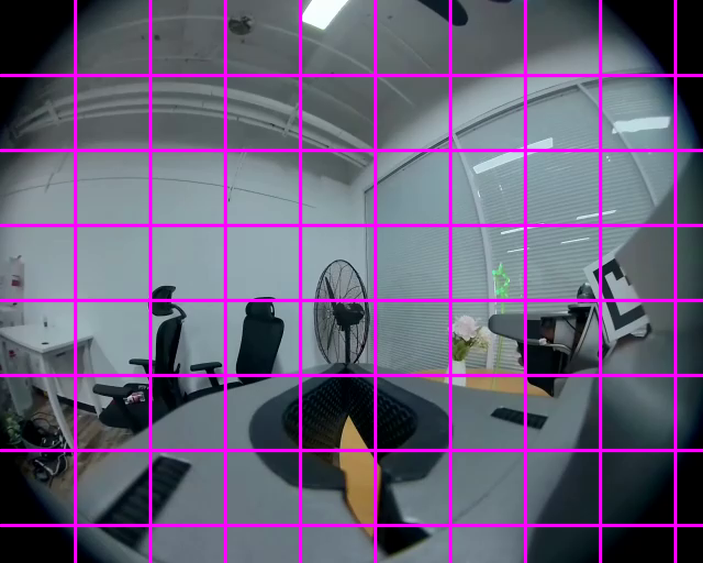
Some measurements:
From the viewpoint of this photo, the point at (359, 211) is 183 centimeters away.
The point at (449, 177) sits 101 centimeters from the camera.
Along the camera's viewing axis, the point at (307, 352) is 153 centimeters out.
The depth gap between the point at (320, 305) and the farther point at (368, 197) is 31 centimeters.
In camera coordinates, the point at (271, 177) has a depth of 147 centimeters.
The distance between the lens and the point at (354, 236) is 187 centimeters.
